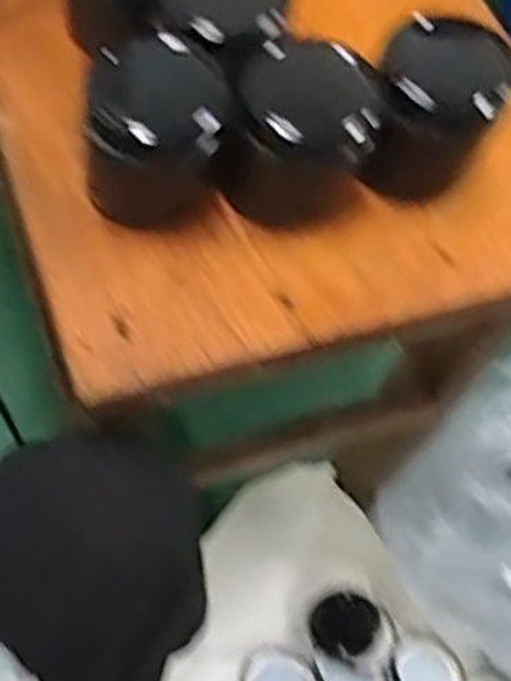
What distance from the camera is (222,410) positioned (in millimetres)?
560

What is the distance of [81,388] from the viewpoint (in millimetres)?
374

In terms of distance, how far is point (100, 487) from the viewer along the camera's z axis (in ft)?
1.49

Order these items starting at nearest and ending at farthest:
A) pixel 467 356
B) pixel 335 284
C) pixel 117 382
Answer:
pixel 117 382
pixel 335 284
pixel 467 356

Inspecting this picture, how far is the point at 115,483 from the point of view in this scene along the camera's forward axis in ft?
1.51

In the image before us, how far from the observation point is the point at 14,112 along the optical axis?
434 millimetres

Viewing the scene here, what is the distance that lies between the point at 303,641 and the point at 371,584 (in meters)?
0.08

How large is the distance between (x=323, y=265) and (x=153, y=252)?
8.4cm

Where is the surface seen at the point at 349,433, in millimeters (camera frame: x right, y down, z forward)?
(64, 66, 612)

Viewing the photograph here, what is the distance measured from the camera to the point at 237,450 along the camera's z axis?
0.58m

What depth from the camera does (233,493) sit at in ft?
2.49

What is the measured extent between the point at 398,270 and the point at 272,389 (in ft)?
0.54

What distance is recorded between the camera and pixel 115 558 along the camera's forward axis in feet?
1.64

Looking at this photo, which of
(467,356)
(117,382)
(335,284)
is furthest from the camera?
(467,356)

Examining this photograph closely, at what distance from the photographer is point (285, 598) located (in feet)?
2.56

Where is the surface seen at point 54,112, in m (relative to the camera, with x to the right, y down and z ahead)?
(-0.105, -0.118, 0.436)

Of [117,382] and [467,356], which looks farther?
[467,356]

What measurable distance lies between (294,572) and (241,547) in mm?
61

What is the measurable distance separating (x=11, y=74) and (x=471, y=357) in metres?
0.35

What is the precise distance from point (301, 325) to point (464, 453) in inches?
14.64

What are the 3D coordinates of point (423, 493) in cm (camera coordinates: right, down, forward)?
(13.6, 12.8, 73.2)
